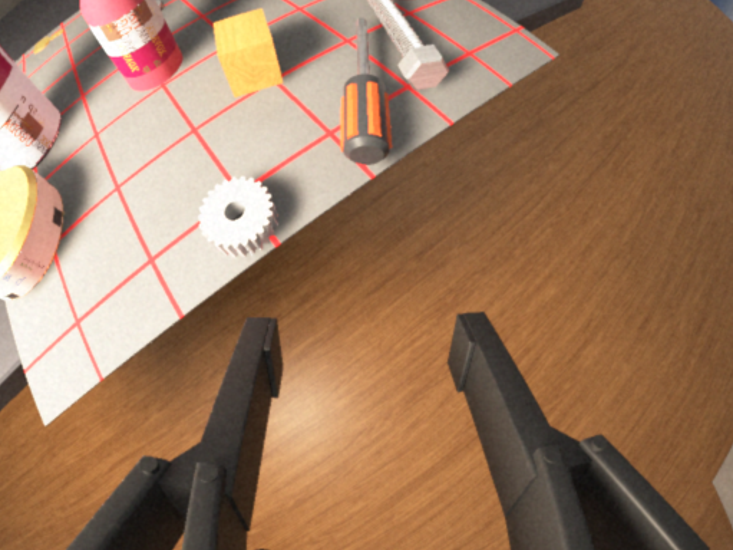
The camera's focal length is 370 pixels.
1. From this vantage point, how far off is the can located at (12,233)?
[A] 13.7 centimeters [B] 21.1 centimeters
A
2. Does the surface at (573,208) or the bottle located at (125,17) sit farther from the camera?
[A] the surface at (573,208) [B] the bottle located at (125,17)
A
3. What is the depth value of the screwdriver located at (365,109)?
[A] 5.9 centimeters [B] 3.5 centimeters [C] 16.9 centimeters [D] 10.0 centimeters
C
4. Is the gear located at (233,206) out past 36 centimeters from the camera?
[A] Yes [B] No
B
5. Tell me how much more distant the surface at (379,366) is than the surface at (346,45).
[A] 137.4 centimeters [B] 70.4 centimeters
B
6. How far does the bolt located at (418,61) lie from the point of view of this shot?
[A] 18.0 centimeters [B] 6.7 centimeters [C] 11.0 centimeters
A
